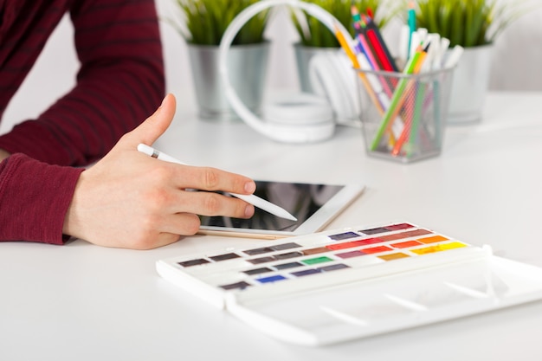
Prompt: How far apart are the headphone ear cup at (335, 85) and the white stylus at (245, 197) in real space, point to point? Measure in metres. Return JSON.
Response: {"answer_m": 0.436}

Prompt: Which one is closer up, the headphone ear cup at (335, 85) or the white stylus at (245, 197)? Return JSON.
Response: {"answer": "white stylus"}

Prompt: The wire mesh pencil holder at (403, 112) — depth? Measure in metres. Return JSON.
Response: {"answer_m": 1.324}

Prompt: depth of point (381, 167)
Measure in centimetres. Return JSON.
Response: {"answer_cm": 130.3}

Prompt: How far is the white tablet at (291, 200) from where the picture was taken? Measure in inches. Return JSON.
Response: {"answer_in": 46.0}

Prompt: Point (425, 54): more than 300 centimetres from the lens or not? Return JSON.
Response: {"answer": false}

